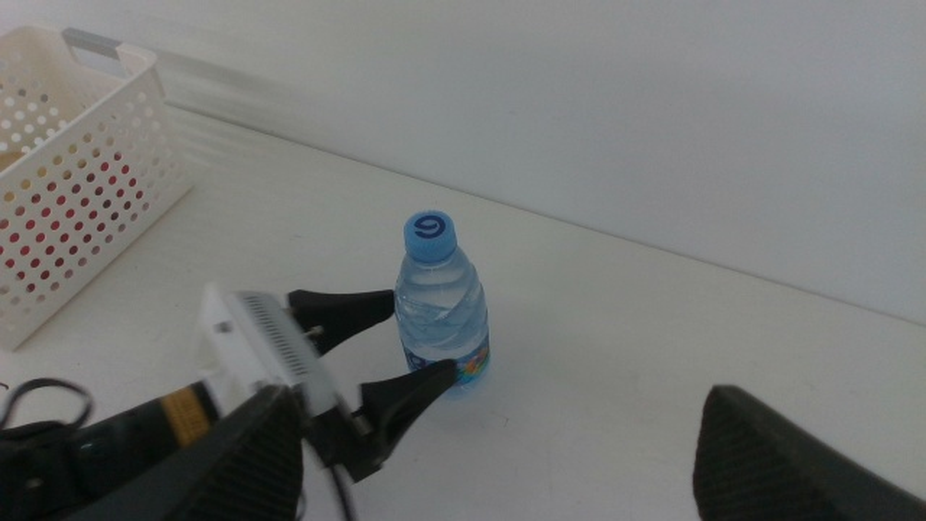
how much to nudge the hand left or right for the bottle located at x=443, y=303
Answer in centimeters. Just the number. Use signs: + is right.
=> -1.9
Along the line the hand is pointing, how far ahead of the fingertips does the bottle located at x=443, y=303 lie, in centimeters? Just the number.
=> 27.9
